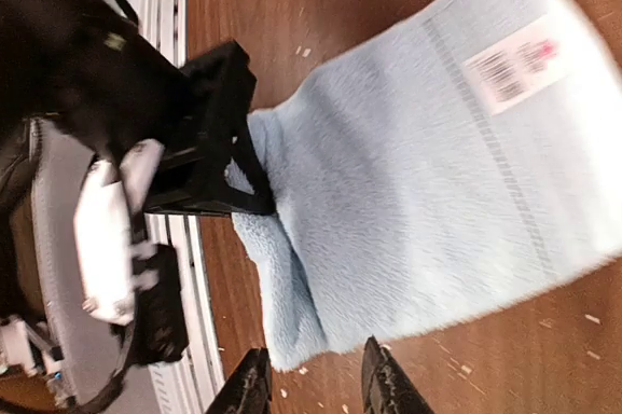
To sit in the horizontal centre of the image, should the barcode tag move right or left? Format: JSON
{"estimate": "left"}
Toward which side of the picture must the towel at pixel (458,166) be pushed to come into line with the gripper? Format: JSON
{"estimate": "left"}
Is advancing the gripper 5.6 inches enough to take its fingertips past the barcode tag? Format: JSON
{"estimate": true}
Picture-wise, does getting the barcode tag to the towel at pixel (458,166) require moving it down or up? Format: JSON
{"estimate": "down"}
